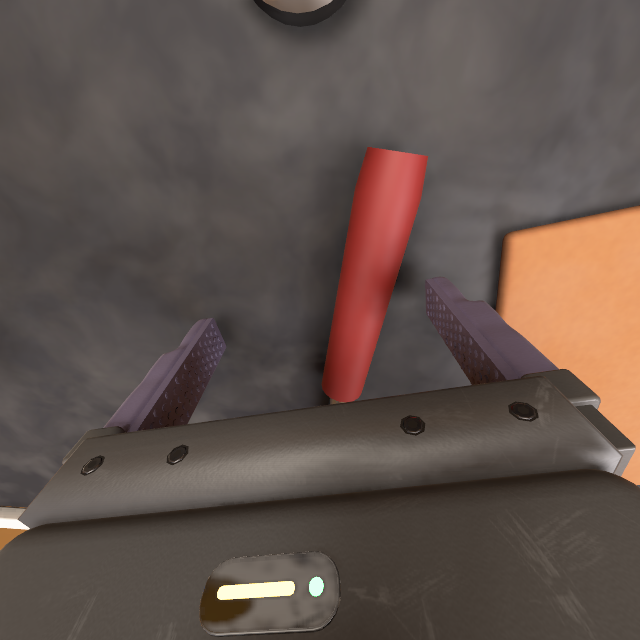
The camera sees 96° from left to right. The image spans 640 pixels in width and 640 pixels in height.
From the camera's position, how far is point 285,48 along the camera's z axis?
0.357 feet

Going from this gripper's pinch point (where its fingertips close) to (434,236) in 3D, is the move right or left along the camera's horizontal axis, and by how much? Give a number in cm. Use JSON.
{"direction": "right", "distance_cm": 5.8}

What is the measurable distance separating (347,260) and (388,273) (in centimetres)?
1.9

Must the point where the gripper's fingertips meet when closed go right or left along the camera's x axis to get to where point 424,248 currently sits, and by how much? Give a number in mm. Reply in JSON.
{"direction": "right", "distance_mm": 54}

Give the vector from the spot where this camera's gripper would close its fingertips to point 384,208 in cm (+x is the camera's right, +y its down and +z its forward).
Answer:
(2.6, -4.1, -4.1)

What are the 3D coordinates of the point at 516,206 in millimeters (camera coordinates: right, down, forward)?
(94, -54, 137)

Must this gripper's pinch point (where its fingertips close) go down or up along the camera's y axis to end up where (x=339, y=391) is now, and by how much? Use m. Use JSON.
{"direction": "down", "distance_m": 0.044}

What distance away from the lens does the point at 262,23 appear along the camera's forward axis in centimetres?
10.6

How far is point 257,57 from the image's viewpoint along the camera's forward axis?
0.362 ft

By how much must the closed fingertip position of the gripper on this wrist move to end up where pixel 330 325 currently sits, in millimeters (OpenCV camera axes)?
(7, 6, 19)

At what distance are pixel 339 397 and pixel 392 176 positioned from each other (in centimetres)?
11.9

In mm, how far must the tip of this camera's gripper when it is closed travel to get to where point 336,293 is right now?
18

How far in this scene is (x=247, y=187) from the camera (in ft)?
0.438

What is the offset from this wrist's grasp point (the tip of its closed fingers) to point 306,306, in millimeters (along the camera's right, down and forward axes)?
(-7, -5, 12)

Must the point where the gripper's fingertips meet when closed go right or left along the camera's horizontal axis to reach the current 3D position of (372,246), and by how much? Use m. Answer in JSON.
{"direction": "right", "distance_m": 0.023}

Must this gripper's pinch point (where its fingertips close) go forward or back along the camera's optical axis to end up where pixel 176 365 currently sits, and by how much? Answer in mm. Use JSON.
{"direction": "back", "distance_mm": 34}

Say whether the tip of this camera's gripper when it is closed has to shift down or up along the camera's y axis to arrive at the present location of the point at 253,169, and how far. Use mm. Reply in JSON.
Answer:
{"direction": "up", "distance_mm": 66}

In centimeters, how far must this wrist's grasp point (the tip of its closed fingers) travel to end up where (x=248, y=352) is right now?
5.9

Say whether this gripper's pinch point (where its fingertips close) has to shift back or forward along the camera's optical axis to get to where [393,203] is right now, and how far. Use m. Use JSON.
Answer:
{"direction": "back", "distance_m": 0.042}
